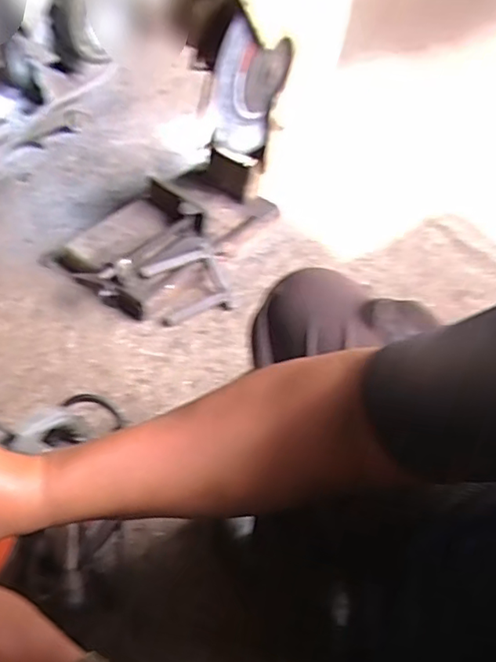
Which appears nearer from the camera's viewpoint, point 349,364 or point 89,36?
point 349,364

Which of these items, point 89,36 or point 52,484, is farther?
point 89,36

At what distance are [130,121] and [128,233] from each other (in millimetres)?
502

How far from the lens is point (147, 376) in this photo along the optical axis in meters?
1.072

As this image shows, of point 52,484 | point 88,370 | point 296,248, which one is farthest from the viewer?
point 296,248

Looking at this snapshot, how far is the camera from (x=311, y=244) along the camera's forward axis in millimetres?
1368

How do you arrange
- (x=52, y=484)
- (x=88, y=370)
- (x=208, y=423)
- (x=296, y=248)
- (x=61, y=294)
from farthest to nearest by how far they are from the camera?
(x=296, y=248), (x=61, y=294), (x=88, y=370), (x=208, y=423), (x=52, y=484)

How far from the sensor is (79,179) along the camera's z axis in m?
1.460

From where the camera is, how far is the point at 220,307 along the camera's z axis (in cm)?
120.6

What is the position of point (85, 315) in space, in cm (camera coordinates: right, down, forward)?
(-34.6, -2.4, 115.6)

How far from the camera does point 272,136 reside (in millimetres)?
1211

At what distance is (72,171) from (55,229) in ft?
0.676

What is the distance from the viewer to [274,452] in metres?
0.355

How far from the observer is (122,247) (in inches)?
48.23

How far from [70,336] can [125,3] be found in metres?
0.927

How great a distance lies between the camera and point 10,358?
41.97 inches

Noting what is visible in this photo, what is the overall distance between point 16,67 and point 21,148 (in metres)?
0.186

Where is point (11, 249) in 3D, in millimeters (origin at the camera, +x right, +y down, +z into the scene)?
(-554, -178, 1284)

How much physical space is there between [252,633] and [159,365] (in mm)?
539

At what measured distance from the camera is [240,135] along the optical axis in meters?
1.162

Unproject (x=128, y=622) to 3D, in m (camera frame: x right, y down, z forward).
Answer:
(-0.178, 0.439, 0.744)

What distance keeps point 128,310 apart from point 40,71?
2.392 feet

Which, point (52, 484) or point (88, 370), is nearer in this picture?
point (52, 484)
